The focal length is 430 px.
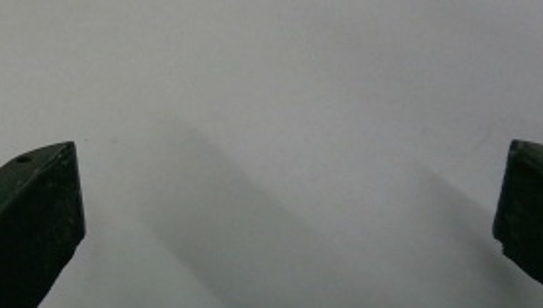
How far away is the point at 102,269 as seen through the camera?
115 mm

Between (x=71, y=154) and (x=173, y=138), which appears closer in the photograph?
(x=71, y=154)

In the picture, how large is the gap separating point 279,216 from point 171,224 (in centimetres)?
3.0

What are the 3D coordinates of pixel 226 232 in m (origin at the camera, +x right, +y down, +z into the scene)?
(-0.012, 0.021, 0.117)

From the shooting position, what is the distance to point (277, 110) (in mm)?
128

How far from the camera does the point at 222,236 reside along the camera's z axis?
116 millimetres

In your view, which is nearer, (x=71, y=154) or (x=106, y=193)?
(x=71, y=154)

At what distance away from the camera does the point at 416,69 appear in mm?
130

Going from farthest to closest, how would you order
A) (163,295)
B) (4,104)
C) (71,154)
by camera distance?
(4,104)
(163,295)
(71,154)

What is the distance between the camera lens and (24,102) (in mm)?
134

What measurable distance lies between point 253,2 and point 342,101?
47 mm

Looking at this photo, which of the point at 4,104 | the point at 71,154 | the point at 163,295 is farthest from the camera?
the point at 4,104

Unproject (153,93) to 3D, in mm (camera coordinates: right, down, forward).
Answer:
(-37, -19, 132)

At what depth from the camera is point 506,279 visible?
0.357ft

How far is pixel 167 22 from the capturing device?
141 mm

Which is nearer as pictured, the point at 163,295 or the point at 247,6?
the point at 163,295

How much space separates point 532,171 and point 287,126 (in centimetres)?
6.4

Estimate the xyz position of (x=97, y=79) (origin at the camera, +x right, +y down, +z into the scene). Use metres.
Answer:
(-0.057, -0.024, 0.135)

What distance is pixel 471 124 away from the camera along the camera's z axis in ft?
0.402

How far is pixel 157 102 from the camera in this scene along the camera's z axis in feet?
0.430

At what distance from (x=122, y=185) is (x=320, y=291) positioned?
6.2 cm

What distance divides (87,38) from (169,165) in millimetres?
57

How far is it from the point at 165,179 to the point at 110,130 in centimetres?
2.5
